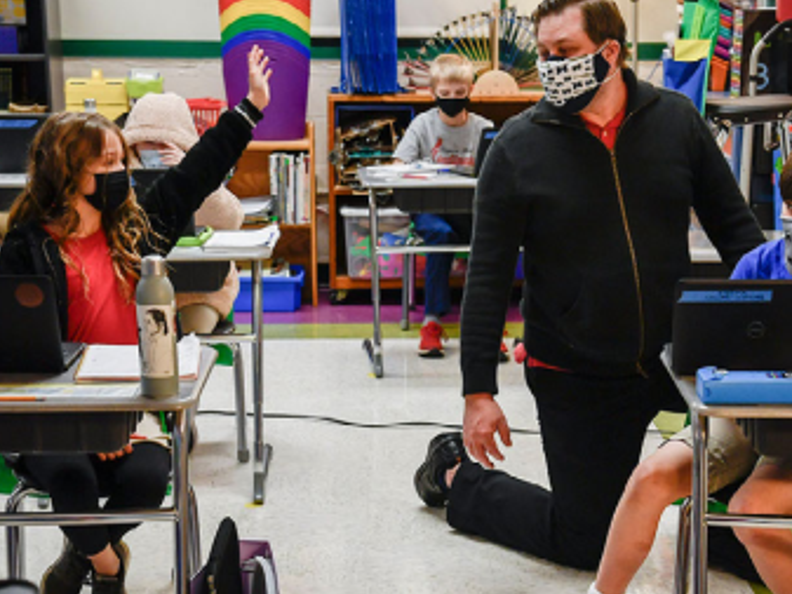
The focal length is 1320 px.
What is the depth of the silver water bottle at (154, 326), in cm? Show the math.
Edges: (152, 254), (162, 399)
Physical size parallel to the image plane ≈ 24.9 cm
Size in pixels = √((162 - 152)² + (399 - 254)²) = 145 px
Depth = focal length × physical size / size in pixels = 1320 × 24.9 / 145 = 226.7 cm
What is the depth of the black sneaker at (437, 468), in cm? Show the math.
Edges: (458, 431), (424, 503)
Physical size parallel to the image plane ≈ 21.8 cm
Size in pixels = √((458 - 424)² + (503 - 431)²) = 80 px
Depth = focal length × physical size / size in pixels = 1320 × 21.8 / 80 = 359.7 cm
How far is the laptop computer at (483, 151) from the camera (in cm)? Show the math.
Edges: (493, 127), (473, 173)
Physical size parallel to the image plane ≈ 18.9 cm
Size in pixels = √((493 - 473)² + (173 - 127)²) = 50 px
Depth = focal length × physical size / size in pixels = 1320 × 18.9 / 50 = 499.0 cm
